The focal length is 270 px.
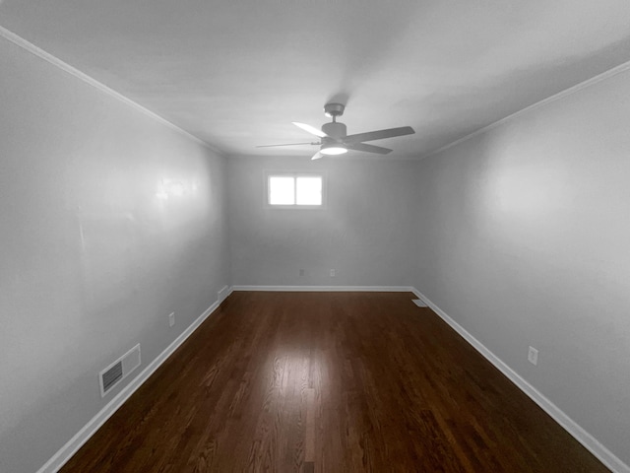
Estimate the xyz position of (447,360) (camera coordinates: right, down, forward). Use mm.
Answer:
(1350, 1260, 2799)

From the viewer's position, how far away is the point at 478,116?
8.32ft

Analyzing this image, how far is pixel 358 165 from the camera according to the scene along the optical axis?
15.7ft

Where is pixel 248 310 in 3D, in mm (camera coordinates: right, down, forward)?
(-981, 1097, 4051)

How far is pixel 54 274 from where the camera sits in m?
1.60

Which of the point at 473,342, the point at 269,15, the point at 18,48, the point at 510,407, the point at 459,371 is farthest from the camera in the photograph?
the point at 473,342

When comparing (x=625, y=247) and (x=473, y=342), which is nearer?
(x=625, y=247)

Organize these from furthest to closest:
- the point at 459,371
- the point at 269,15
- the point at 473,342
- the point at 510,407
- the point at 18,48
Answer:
the point at 473,342 > the point at 459,371 > the point at 510,407 > the point at 18,48 > the point at 269,15

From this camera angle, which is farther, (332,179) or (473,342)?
(332,179)

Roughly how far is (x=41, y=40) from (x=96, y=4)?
1.87 ft

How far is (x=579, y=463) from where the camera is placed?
1662mm

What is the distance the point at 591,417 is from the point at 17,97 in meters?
3.81

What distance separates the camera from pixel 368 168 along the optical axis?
480 cm

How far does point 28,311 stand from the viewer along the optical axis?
144cm

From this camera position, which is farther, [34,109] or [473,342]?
[473,342]

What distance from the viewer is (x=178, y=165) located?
3051 millimetres

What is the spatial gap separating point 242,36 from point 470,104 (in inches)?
73.0

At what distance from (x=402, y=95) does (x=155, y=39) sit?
1.60 m

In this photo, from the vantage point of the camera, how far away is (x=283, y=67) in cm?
164

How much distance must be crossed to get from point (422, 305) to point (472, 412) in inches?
90.5

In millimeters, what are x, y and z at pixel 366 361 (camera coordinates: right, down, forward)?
(521, 1256, 2770)

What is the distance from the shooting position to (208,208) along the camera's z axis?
3.89 m

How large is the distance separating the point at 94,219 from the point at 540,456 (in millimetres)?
3285
